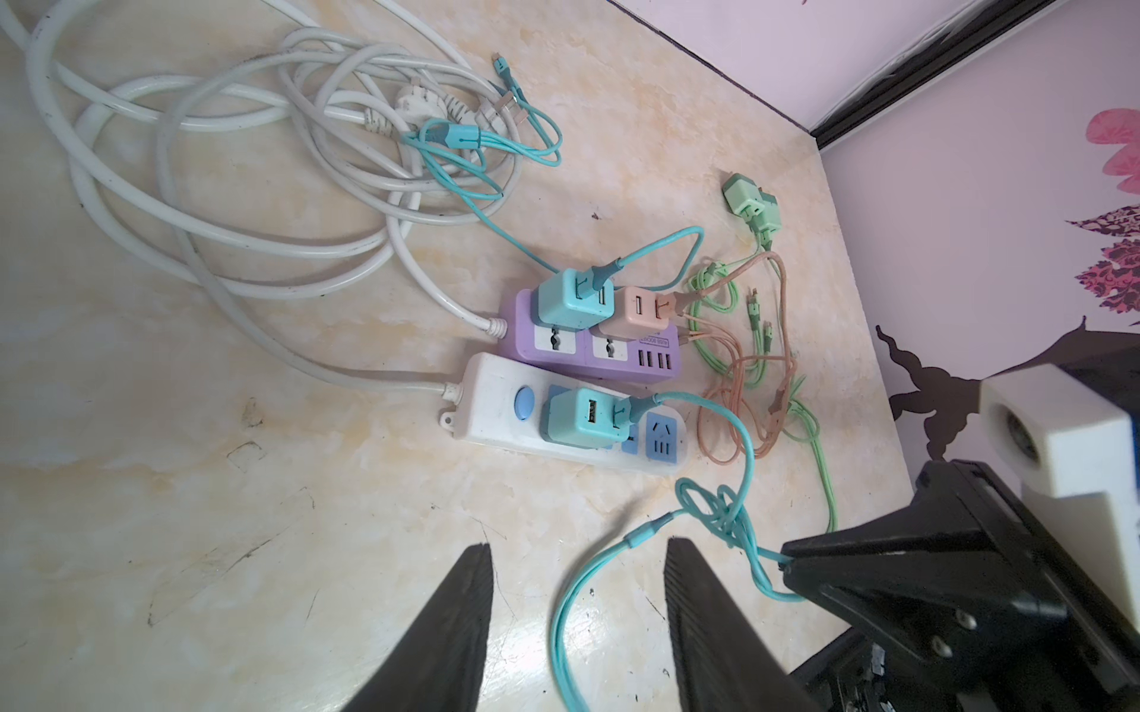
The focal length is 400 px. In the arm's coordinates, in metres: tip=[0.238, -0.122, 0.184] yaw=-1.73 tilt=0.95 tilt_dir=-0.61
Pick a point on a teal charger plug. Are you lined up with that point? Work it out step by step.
Teal charger plug: at (572, 307)
Spot straight below the gripper: (415, 527)
Error right in the picture ≈ 0.061 m
Error up in the picture ≈ 0.117 m
Picture right, in the arm's axes = (cos(yaw), sin(yaw)) = (cos(-1.73), sin(-1.73)) = (-0.159, -0.987)
Picture up, in the arm's axes = (-sin(yaw), cos(yaw)) = (0.987, -0.159)
Move = error right · picture right + error up · picture up = 0.061 · (-0.159, -0.987) + 0.117 · (0.987, -0.159) = (0.106, -0.079) m
Goal = tip + move = (0.238, -0.122) + (0.106, -0.079) = (0.344, -0.201) m
Distance to move = √(0.106² + (-0.079)²) = 0.132 m
Lined up (within 0.02 m)? 0.132 ≥ 0.02, so no
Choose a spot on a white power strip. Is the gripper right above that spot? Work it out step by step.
White power strip: at (488, 421)
Spot straight below the gripper: (415, 527)
Error right in the picture ≈ 0.029 m
Error up in the picture ≈ 0.056 m
Picture right, in the arm's axes = (cos(yaw), sin(yaw)) = (cos(-1.73), sin(-1.73)) = (-0.159, -0.987)
Picture up, in the arm's axes = (-sin(yaw), cos(yaw)) = (0.987, -0.159)
Move = error right · picture right + error up · picture up = 0.029 · (-0.159, -0.987) + 0.056 · (0.987, -0.159) = (0.051, -0.038) m
Goal = tip + move = (0.238, -0.122) + (0.051, -0.038) = (0.289, -0.160) m
Distance to move = √(0.051² + (-0.038)²) = 0.064 m
Lined up (within 0.02 m)? 0.064 ≥ 0.02, so no
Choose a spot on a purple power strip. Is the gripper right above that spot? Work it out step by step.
Purple power strip: at (579, 354)
Spot straight below the gripper: (415, 527)
Error right in the picture ≈ 0.095 m
Error up in the picture ≈ 0.107 m
Picture right, in the arm's axes = (cos(yaw), sin(yaw)) = (cos(-1.73), sin(-1.73)) = (-0.159, -0.987)
Picture up, in the arm's axes = (-sin(yaw), cos(yaw)) = (0.987, -0.159)
Move = error right · picture right + error up · picture up = 0.095 · (-0.159, -0.987) + 0.107 · (0.987, -0.159) = (0.091, -0.111) m
Goal = tip + move = (0.238, -0.122) + (0.091, -0.111) = (0.329, -0.233) m
Distance to move = √(0.091² + (-0.111)²) = 0.144 m
Lined up (within 0.02 m)? 0.144 ≥ 0.02, so no
